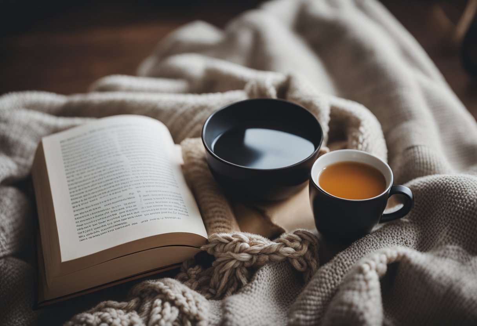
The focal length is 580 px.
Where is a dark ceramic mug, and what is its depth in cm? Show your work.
Location: (353, 210)
Opposite edges: (312, 206), (412, 192)
Size in pixels = √((412 − 312)² + (206 − 192)²) = 101 px
True size ≈ 9.7 cm
Depth = focal length × true size / size in pixels = 580 × 9.7 / 101 = 55.7 cm
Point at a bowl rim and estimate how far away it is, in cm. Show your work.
Location: (256, 169)
Opposite edges: (201, 135), (323, 136)
Size in pixels = √((323 − 201)² + (136 − 135)²) = 122 px
True size ≈ 12.4 cm
Depth = focal length × true size / size in pixels = 580 × 12.4 / 122 = 59.0 cm
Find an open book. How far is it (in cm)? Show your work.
Location: (110, 207)
Opposite edges: (52, 303), (155, 121)
Size in pixels = √((155 − 52)² + (303 − 121)²) = 209 px
True size ≈ 21.2 cm
Depth = focal length × true size / size in pixels = 580 × 21.2 / 209 = 58.8 cm
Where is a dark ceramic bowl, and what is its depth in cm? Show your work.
Location: (262, 147)
Opposite edges: (205, 147), (319, 147)
Size in pixels = 319 − 205 = 114 px
True size ≈ 12.3 cm
Depth = focal length × true size / size in pixels = 580 × 12.3 / 114 = 62.6 cm
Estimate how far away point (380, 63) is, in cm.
82.8
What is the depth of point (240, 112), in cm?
66.0
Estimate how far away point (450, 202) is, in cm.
56.6
